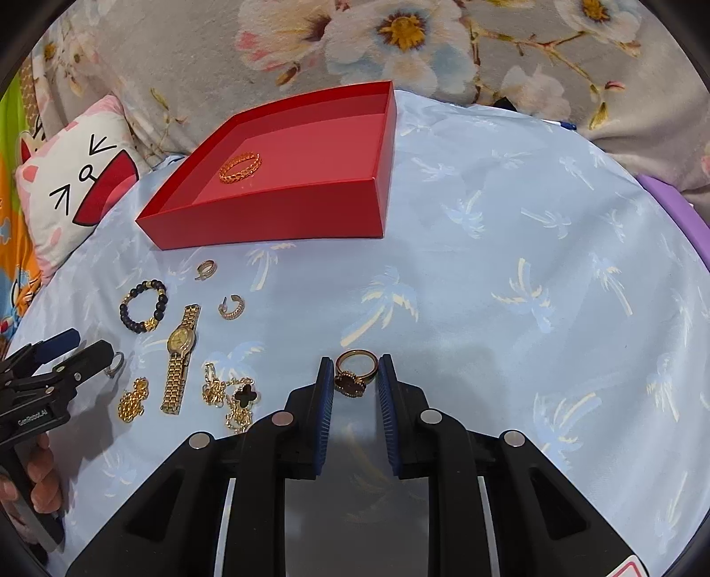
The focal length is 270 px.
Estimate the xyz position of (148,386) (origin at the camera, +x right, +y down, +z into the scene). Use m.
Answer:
(-0.137, 0.058, 0.136)

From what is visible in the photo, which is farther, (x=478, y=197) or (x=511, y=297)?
(x=478, y=197)

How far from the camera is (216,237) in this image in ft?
0.684

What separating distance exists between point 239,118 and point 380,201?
0.325 m

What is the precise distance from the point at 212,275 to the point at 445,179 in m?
0.215

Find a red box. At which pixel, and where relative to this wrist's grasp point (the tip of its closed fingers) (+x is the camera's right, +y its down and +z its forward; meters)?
[275, 218], offset (-0.058, -0.093, 0.053)

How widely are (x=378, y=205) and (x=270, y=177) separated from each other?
164 mm

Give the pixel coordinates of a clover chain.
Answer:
(233,395)

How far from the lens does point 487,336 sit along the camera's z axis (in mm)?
131

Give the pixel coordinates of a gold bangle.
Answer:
(240, 167)

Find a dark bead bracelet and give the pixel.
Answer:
[143,306]

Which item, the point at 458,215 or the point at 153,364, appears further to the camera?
the point at 458,215

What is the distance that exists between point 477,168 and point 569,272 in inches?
5.41

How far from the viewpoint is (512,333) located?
5.09 inches

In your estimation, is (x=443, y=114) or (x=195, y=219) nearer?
(x=195, y=219)

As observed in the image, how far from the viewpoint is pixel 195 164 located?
27.2 centimetres

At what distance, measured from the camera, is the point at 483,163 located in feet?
0.755

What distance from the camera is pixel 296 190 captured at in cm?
15.8

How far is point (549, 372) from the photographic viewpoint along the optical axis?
0.111m

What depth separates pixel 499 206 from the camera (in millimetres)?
197

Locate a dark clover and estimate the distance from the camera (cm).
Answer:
(355, 372), 12.8 cm

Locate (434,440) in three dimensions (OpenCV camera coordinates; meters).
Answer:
(0.022, 0.041, 0.069)
